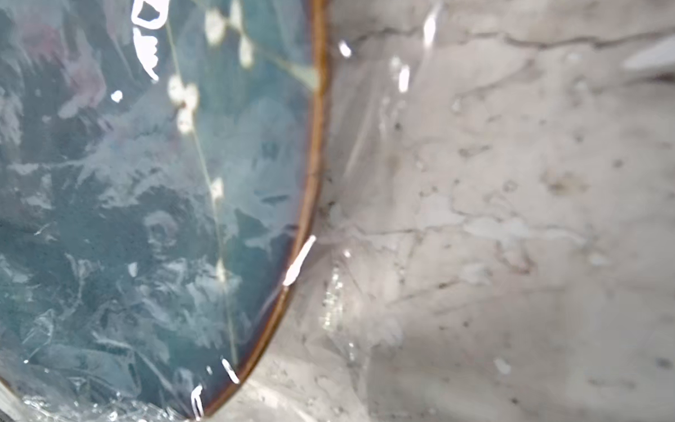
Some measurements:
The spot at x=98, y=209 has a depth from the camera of 10.5 cm.
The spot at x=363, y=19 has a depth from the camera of 9.2 cm.
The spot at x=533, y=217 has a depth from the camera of 8.8 cm.
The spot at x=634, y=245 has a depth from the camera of 8.4 cm.
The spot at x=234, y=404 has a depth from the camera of 12.5 cm.
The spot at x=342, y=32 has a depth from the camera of 9.3 cm.
